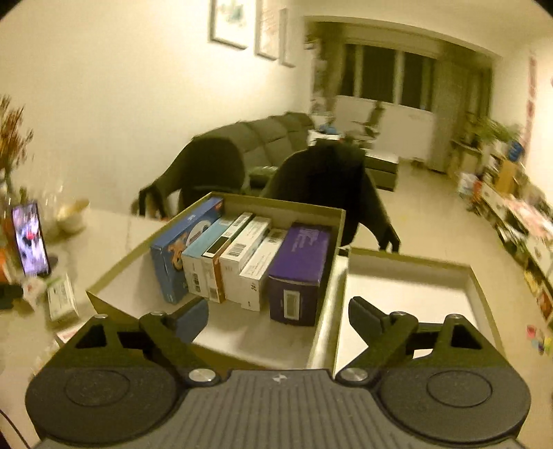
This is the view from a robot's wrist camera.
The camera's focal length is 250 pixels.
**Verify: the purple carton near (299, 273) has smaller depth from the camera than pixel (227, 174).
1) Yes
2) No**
1

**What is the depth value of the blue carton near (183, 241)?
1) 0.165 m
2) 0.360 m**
2

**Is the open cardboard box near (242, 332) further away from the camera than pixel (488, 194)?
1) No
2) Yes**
1

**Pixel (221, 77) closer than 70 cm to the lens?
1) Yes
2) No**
2

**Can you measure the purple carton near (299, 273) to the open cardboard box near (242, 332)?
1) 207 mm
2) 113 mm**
2

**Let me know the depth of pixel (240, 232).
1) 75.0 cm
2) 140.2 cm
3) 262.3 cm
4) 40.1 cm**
4

